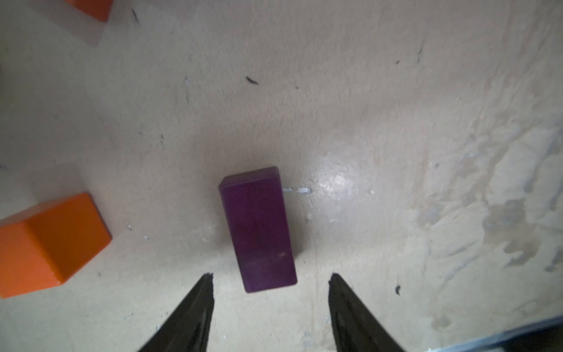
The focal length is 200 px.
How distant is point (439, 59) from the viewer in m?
0.09

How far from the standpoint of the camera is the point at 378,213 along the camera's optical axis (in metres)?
0.11

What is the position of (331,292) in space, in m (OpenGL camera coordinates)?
(0.028, -0.055, -0.094)

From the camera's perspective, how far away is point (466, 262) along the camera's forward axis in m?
0.12

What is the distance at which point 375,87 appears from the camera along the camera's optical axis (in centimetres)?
9.3

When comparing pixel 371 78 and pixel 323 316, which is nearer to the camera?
pixel 371 78

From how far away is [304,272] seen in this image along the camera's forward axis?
120mm

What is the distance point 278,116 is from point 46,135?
0.371ft

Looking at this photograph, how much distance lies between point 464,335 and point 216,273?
0.17 metres

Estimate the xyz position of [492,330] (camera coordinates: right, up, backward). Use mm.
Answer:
(151, -102, -135)

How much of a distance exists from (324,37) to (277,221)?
82 millimetres

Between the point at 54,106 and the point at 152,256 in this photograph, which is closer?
the point at 54,106

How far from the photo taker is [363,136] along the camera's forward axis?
99mm

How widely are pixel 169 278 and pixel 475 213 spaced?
0.18 metres

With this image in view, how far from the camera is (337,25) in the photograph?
0.284ft

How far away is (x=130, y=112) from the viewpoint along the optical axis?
94 mm

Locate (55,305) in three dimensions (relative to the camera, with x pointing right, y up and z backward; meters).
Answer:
(-0.134, -0.078, -0.121)

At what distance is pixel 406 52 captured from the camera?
0.295ft

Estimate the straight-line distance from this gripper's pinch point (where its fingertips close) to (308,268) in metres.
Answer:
0.03

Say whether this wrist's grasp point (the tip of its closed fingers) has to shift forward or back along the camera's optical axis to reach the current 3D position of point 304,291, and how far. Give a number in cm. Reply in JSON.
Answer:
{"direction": "forward", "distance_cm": 2.8}

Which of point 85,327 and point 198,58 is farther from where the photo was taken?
point 85,327

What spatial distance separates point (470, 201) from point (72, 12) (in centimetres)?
21.3

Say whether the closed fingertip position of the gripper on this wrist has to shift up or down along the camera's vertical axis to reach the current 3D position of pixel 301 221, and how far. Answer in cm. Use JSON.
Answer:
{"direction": "up", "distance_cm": 2.3}

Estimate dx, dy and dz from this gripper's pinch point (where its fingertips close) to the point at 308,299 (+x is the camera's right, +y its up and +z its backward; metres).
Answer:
(0.023, -0.027, -0.030)

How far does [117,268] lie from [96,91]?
92 mm
